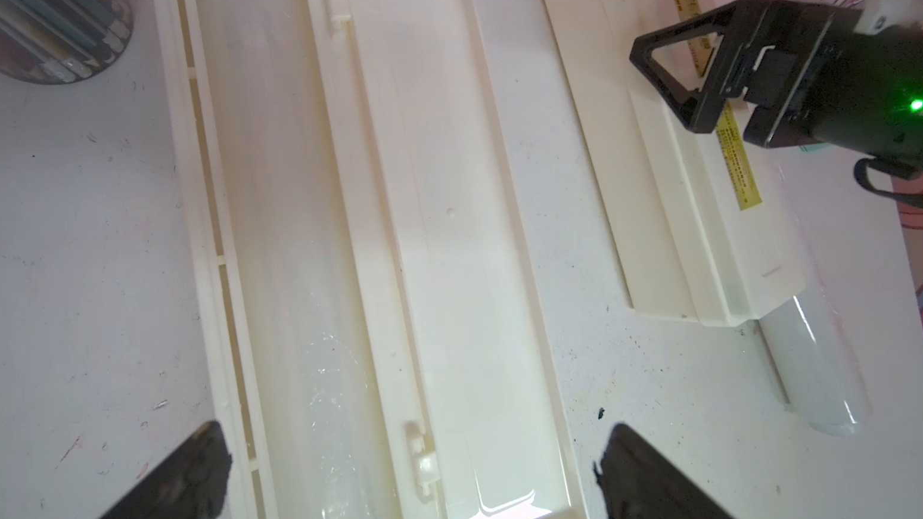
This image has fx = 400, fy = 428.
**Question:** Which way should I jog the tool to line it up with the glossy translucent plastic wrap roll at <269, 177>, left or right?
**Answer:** I'm going with left.

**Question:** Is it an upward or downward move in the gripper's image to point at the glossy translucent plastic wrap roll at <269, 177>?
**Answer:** Move up in the image.

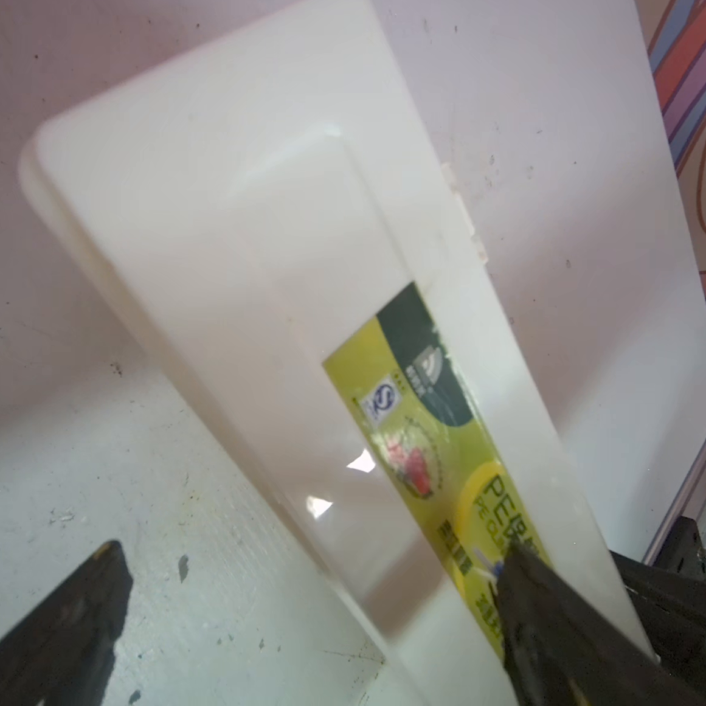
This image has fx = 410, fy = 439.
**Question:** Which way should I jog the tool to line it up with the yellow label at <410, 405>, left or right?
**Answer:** I'm going with right.

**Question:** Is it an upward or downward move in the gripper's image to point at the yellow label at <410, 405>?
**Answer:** Move up in the image.

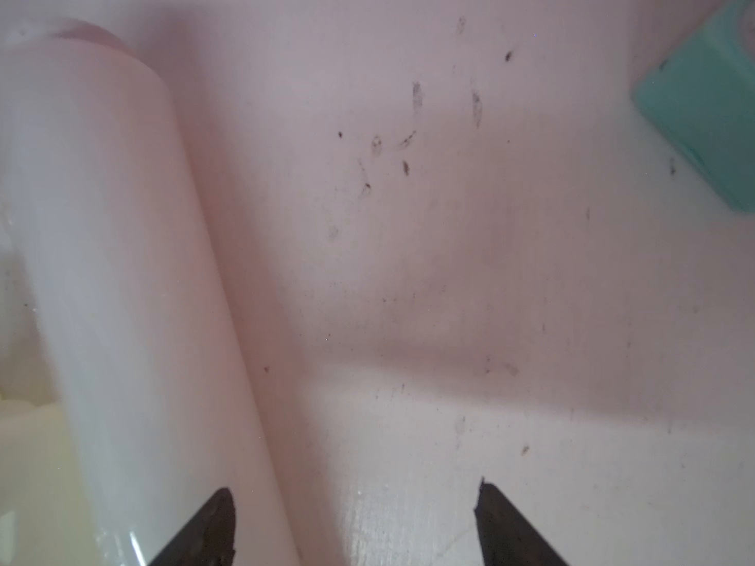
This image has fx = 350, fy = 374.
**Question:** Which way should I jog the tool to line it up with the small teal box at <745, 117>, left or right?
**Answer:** I'm going with right.

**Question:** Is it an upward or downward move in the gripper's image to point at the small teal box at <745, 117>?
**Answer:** Move up in the image.

